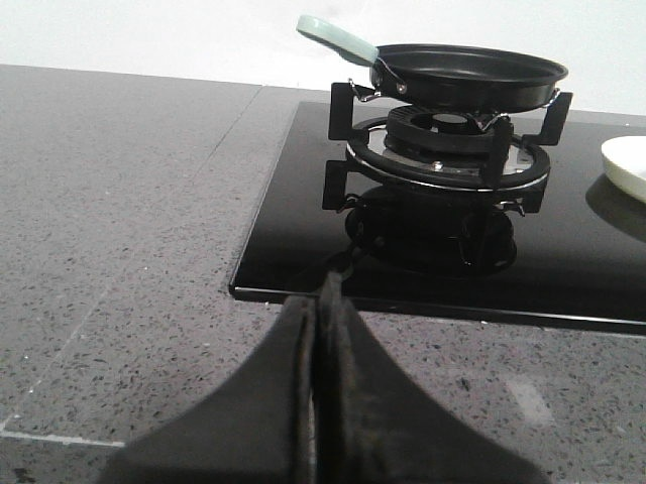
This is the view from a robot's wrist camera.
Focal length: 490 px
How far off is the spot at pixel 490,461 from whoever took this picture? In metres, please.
0.058 metres

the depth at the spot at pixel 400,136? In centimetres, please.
42.3 centimetres

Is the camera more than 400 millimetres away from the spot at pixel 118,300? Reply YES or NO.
NO

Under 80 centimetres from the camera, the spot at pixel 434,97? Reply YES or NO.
YES

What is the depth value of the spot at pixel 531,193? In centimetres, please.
39.4 centimetres

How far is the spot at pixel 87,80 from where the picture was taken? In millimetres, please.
653 millimetres

